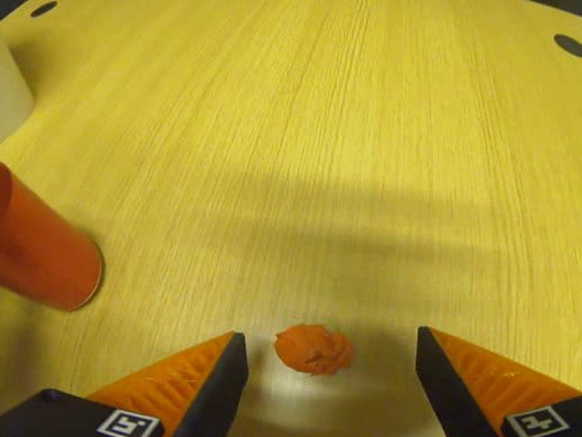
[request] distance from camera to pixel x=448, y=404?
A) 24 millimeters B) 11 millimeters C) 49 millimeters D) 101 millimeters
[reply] D
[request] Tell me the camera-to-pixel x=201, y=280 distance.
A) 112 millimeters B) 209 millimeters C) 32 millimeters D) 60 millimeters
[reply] B
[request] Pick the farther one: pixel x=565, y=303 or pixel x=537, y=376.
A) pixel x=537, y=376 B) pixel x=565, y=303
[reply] B
